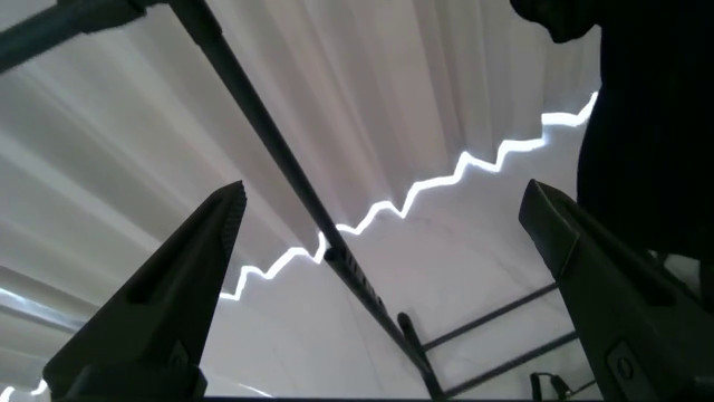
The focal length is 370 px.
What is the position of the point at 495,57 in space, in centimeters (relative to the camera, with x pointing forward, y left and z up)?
(110.7, -43.4, 44.0)

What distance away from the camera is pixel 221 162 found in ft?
3.400

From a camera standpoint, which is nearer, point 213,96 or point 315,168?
point 213,96

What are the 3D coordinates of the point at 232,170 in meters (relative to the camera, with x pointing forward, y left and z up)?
(1.064, 0.356, 0.091)

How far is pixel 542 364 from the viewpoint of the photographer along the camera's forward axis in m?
0.997

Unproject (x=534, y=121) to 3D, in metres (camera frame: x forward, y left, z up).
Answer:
(1.352, -0.675, 0.299)

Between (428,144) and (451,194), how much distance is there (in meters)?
0.222

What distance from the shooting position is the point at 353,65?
988 millimetres

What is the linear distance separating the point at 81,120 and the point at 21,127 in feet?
0.371

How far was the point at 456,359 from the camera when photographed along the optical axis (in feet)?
3.519

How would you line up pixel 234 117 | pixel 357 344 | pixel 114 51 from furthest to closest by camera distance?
pixel 357 344, pixel 234 117, pixel 114 51

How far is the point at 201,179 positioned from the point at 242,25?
1.505 ft

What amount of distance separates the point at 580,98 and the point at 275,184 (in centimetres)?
118.9

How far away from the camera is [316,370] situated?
3.841 ft

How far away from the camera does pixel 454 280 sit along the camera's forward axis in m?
1.205

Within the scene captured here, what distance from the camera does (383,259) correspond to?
4.334 ft

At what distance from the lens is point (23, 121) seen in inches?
30.91

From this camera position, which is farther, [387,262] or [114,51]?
[387,262]

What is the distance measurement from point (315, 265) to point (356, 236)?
0.633ft

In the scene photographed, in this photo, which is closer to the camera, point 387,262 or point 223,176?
point 223,176

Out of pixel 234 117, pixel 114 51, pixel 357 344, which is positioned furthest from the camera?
pixel 357 344

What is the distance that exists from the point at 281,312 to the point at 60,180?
0.778 meters

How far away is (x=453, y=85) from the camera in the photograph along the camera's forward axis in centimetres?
116.0
